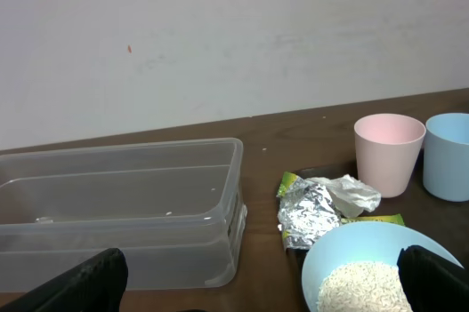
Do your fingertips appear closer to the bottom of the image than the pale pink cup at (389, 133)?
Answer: Yes.
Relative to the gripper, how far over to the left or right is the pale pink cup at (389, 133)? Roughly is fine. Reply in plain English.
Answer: In the left-right direction, the pale pink cup at (389, 133) is displaced from the claw by 15 cm to the right.
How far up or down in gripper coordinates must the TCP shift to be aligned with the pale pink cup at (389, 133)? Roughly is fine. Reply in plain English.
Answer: In the gripper frame, the vertical correction needed to align with the pale pink cup at (389, 133) is 5 cm down.
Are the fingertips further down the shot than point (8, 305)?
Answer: No.
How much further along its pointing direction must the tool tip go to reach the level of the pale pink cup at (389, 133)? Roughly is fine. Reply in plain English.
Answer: Along where the gripper points, the separation between its tips and the pale pink cup at (389, 133) is 26 cm.
